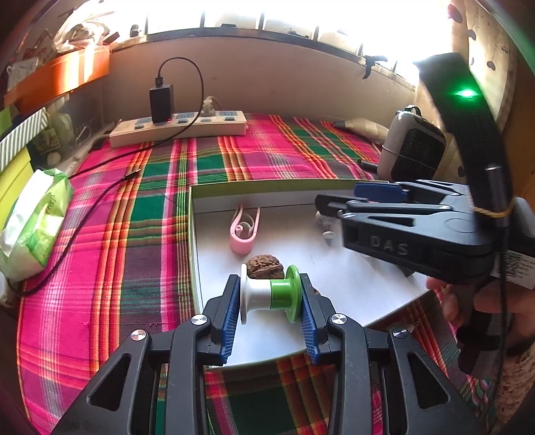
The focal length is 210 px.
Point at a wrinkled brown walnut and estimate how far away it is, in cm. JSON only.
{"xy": [266, 266], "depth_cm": 14.2}
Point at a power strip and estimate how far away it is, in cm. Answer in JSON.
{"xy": [227, 122], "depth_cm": 31.4}
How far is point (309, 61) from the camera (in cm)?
38.3
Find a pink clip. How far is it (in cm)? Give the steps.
Pixel: (244, 228)
Edges: (230, 228), (256, 232)
Size in the image = sqrt((256 - 230)^2 + (232 - 228)^2) = 26 px
Actual size ≈ 2.2 cm
Depth = focal length * actual size / size in the image = 210 * 2.2 / 26 = 17.8 cm
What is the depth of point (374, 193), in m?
0.173
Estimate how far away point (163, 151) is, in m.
0.276
